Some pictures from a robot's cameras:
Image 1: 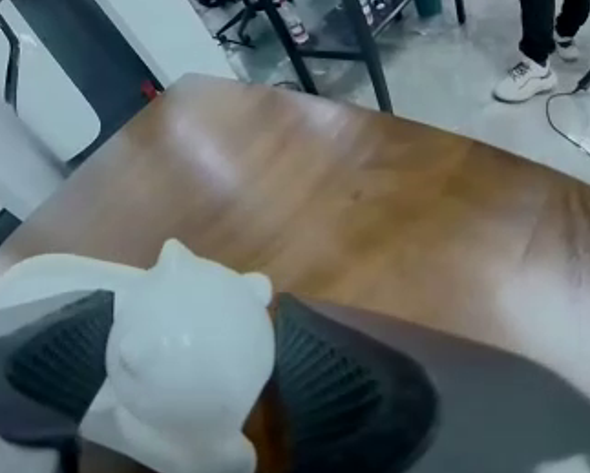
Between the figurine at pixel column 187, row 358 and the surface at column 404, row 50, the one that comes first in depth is the figurine at pixel column 187, row 358.
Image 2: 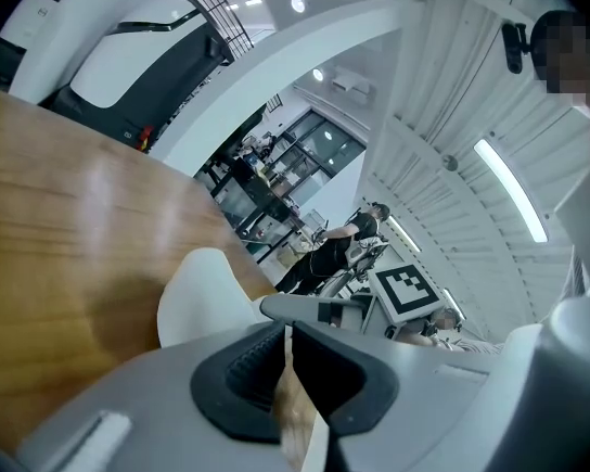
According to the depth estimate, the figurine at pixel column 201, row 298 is 11.8 cm from the camera.
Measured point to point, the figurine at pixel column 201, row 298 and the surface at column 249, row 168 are 119.5 cm apart.
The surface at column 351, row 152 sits 565.3 cm from the camera.
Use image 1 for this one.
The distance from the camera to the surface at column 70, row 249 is 24.6 cm.
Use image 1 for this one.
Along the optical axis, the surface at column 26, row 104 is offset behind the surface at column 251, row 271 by 55.0 cm.
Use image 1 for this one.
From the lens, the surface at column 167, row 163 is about 26.3 cm away.
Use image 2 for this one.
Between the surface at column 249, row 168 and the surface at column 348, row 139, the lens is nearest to the surface at column 249, row 168.
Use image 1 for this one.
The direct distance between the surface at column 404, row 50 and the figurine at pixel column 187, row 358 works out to 178.2 cm.
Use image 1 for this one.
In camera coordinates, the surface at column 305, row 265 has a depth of 15.6 cm.
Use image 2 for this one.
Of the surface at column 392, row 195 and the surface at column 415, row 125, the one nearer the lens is the surface at column 415, row 125.
